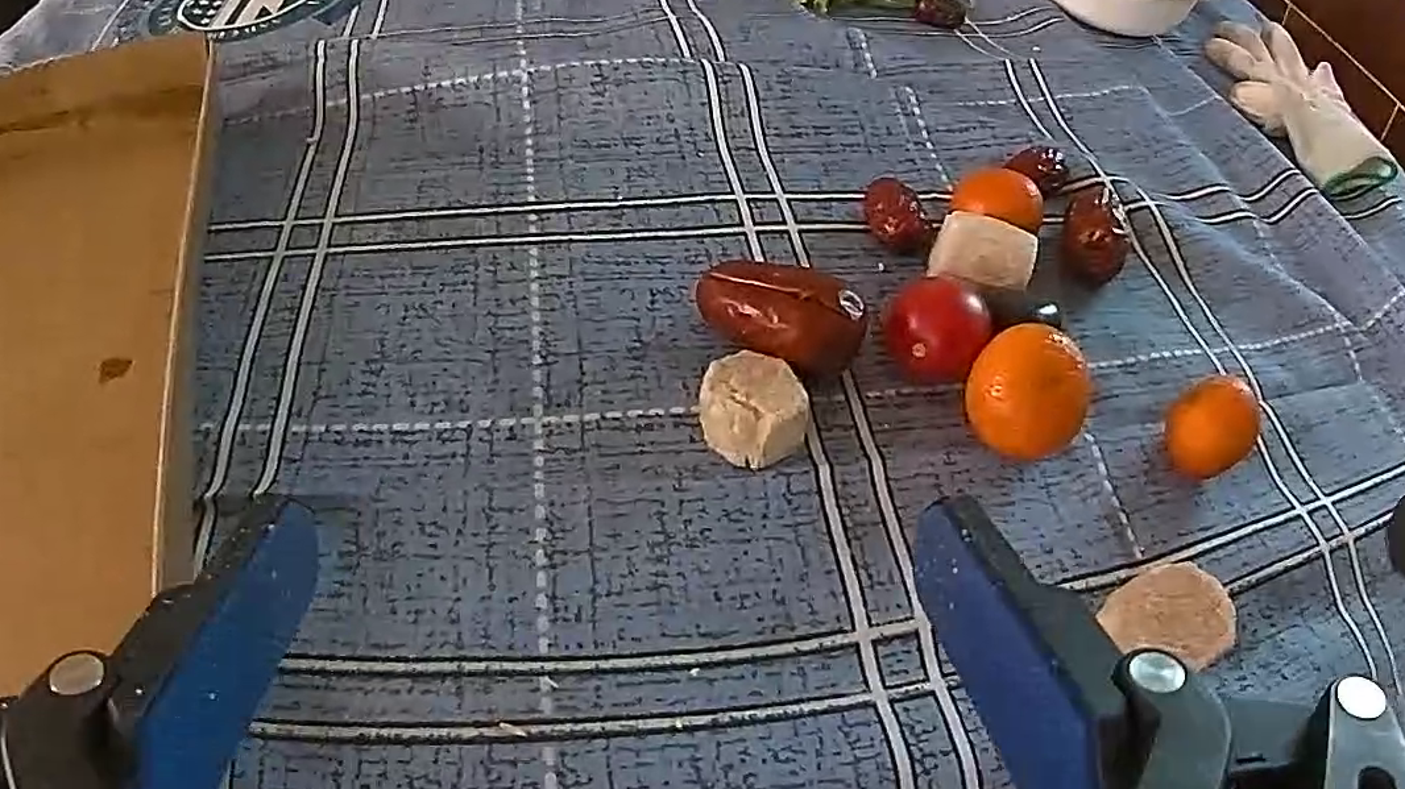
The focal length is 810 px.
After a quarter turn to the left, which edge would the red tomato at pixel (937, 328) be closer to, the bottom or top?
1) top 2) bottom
1
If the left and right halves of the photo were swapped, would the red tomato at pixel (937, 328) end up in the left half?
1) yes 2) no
1
